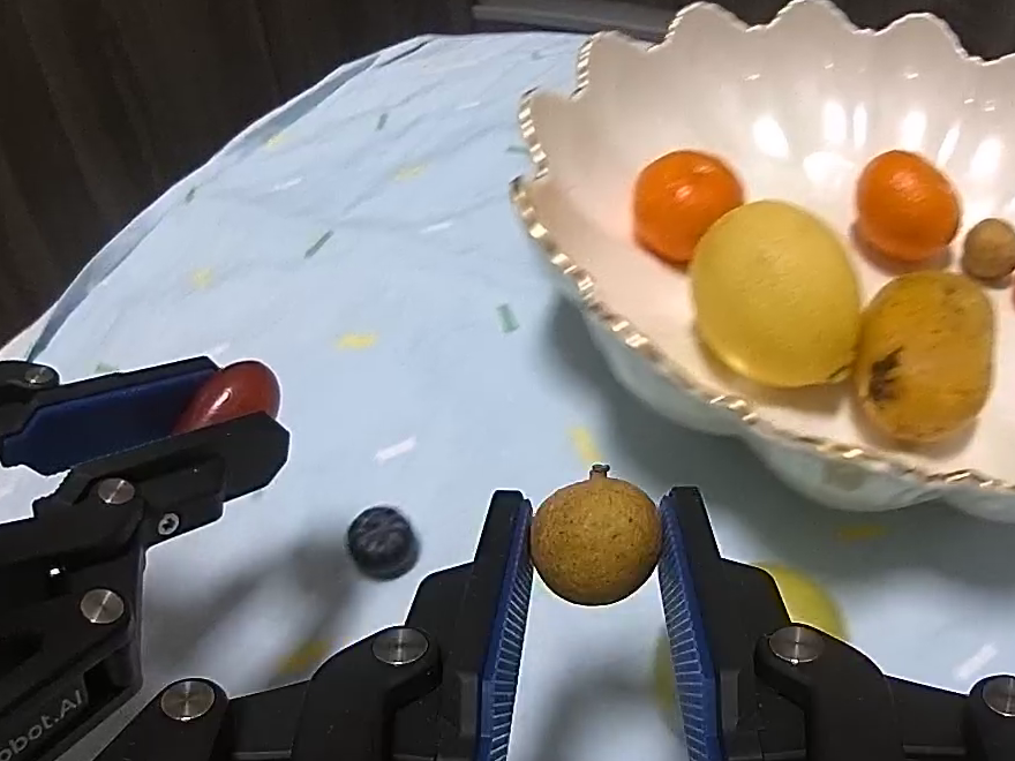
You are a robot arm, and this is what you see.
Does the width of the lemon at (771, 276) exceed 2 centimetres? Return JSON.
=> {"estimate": true}
